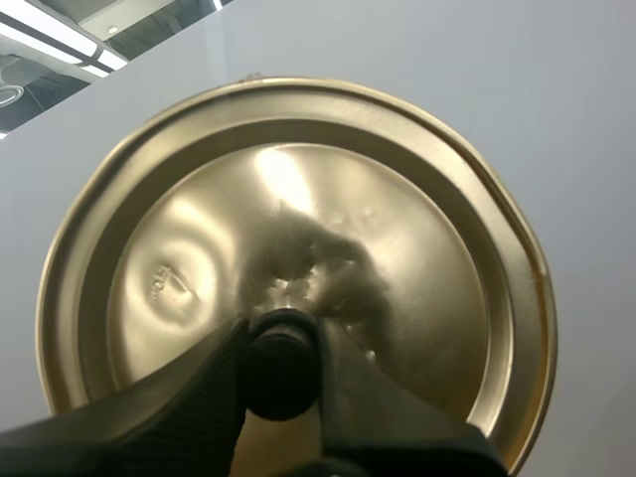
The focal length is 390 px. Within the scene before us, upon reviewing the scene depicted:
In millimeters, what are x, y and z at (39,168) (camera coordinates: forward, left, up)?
(429, 317, 72)

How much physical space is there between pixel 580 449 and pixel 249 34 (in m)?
0.588

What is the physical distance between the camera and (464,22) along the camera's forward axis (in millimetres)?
396

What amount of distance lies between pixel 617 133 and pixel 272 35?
36.3cm

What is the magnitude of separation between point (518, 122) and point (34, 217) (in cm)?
53.6

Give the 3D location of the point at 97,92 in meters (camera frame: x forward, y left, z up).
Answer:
(0.430, 0.252, 0.157)

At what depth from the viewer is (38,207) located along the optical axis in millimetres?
437

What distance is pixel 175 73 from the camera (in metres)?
0.423

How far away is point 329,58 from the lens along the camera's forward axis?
40.7cm

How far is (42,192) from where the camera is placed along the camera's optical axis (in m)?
0.434

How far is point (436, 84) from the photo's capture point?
0.395 meters

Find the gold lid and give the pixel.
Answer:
[298, 238]

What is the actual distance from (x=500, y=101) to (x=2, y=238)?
1.848 ft

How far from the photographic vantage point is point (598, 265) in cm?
38.4

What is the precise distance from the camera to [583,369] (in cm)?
40.9
